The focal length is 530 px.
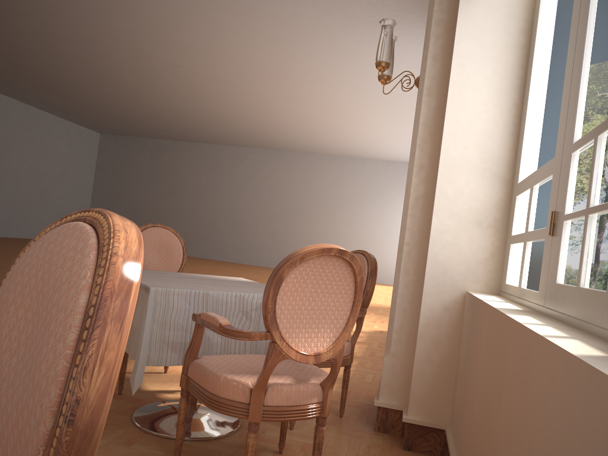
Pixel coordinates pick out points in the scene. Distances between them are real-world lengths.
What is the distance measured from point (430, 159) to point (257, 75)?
25.8 feet

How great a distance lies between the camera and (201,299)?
2145 mm

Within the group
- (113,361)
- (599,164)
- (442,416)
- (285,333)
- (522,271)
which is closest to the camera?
(113,361)

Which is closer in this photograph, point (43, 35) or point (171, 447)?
point (171, 447)

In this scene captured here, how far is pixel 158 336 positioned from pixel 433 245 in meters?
1.34

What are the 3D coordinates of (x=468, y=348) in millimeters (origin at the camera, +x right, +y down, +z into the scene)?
(675, 468, 2163)

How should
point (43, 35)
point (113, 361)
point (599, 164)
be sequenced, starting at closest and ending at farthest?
point (113, 361) < point (599, 164) < point (43, 35)

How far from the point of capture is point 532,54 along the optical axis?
2408mm

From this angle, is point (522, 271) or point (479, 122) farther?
point (479, 122)

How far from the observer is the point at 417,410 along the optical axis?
253 cm

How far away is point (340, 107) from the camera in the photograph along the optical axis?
11.5 m

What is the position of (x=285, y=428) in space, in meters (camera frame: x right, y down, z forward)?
(-0.08, 0.84, 2.29)

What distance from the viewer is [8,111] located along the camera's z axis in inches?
591

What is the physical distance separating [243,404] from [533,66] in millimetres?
1915

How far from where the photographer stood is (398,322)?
108 inches

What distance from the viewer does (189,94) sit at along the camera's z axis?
39.7 ft

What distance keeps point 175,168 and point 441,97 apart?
16833 millimetres

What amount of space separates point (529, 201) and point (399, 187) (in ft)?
49.9

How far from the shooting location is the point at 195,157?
1853 centimetres

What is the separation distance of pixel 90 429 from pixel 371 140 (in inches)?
562

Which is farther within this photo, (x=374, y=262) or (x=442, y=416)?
(x=374, y=262)

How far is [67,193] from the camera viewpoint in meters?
18.0

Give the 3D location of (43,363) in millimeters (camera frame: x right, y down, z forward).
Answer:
(-315, 156, 637)
